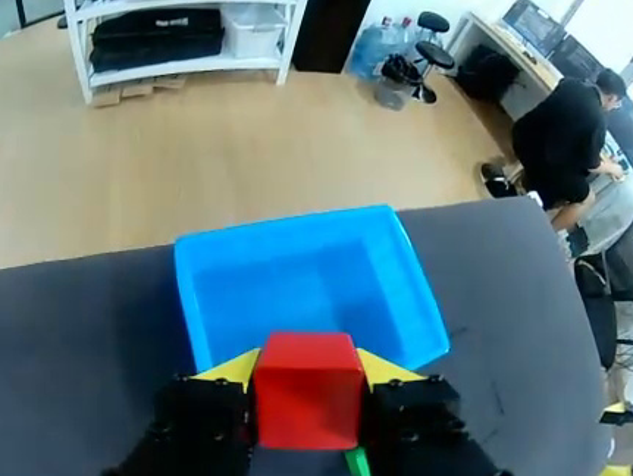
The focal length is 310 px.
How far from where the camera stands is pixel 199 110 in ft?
4.454

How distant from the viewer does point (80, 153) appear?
107.5cm

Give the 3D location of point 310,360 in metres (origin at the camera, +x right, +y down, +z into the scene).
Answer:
(-0.002, 0.039, 0.092)

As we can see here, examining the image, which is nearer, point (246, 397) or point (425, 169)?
point (246, 397)

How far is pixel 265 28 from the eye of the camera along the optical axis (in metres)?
1.266

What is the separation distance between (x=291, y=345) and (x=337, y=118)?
5.401 ft

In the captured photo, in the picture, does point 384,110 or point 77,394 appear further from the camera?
point 384,110

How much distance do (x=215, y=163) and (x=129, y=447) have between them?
1.190 metres

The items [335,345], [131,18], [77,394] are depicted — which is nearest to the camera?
[335,345]

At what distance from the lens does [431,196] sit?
153.7cm

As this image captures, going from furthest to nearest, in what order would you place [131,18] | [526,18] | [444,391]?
[526,18], [131,18], [444,391]

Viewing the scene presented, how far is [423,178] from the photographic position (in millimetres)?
1579

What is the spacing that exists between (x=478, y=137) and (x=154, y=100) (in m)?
2.128

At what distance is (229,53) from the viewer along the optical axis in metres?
1.389

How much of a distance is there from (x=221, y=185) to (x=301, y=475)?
1.129 metres

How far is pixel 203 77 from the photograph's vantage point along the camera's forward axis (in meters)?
1.477

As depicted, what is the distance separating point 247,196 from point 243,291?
962 millimetres

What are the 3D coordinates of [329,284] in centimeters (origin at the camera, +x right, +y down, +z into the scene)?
(1.5, 5.1, 34.1)

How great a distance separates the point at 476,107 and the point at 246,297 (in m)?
2.673

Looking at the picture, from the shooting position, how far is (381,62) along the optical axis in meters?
1.719

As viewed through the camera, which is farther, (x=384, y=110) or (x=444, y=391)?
(x=384, y=110)

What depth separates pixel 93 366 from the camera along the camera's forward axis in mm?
229

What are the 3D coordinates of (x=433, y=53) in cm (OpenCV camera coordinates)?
(79.3, -122.6, 169.2)
